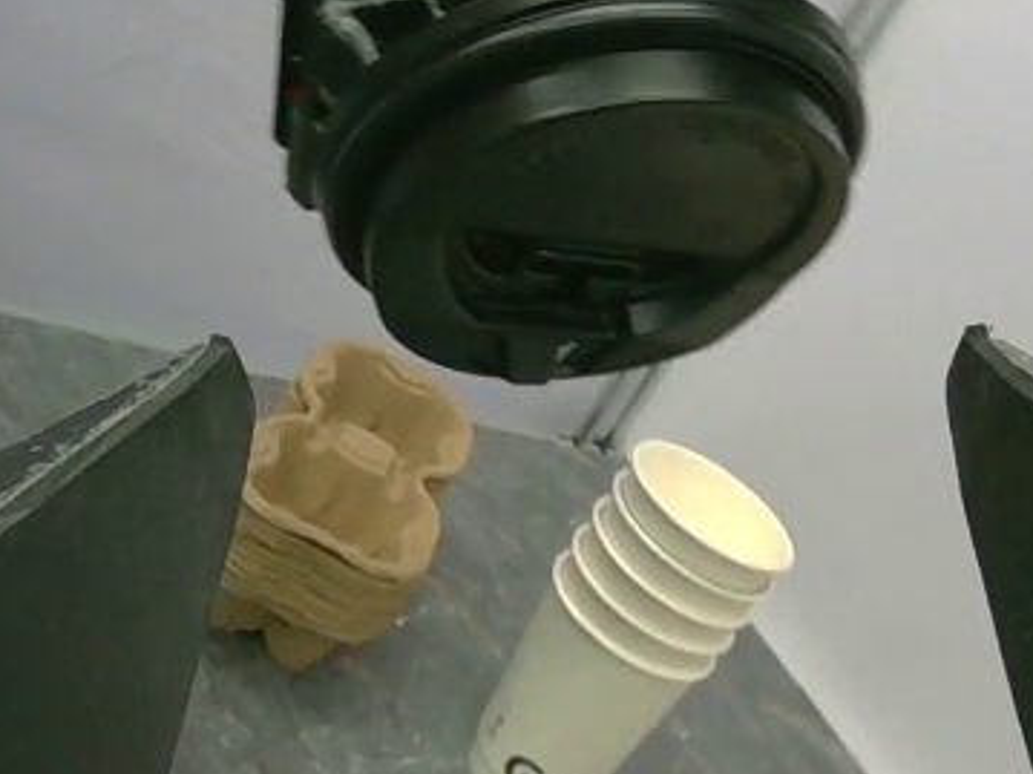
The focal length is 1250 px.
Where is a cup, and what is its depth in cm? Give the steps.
Pixel: (585, 697)
Opposite edges: (510, 664), (631, 751)
Size in pixels = sqrt((631 - 510)^2 + (751 - 664)^2) = 149 px
Physical size ≈ 6.9 cm
Distance from the camera = focal length * physical size / size in pixels = 1250 * 6.9 / 149 = 57.9 cm
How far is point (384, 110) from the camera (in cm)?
17.5
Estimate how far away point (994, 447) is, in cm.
13.3
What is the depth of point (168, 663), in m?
0.12
